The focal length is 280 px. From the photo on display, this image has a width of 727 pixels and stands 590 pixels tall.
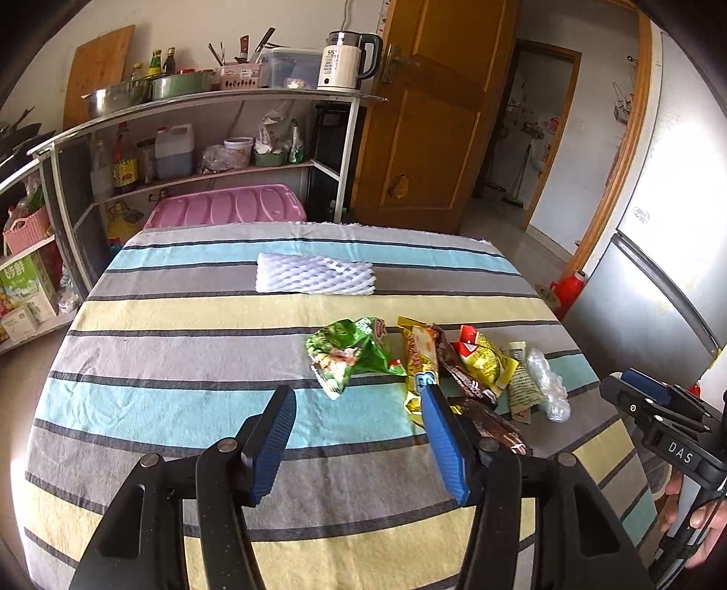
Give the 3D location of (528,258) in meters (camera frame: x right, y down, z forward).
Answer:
(1.240, -0.440, 1.765)

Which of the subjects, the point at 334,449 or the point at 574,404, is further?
the point at 574,404

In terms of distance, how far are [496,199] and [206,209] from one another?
3.10m

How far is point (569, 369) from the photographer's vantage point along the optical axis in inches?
9.67

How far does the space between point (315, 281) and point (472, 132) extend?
56.65 inches

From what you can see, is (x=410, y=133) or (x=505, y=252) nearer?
(x=410, y=133)

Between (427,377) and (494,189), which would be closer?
(427,377)

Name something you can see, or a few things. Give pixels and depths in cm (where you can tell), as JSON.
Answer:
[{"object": "kettle", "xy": [348, 61]}, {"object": "wooden door", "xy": [436, 114], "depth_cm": 98.1}, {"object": "metal shelf rack", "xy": [218, 98]}, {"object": "counter", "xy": [182, 363], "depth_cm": 18.1}, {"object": "clear plastic wad", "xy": [545, 384]}, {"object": "green wrapper", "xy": [350, 356], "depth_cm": 17.5}]

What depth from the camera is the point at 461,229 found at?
1818mm

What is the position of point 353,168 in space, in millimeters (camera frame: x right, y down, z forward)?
(-28, -633, 1068)

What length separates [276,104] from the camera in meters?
0.77

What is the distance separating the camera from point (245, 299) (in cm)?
24.5

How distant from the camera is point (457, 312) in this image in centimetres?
28.2

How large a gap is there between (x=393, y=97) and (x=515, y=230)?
183.7cm

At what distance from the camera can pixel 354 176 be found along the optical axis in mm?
1084

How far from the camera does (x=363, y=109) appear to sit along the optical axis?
0.92 metres

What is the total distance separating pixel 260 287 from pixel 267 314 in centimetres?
2.8

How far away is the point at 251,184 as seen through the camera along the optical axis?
3.445 ft
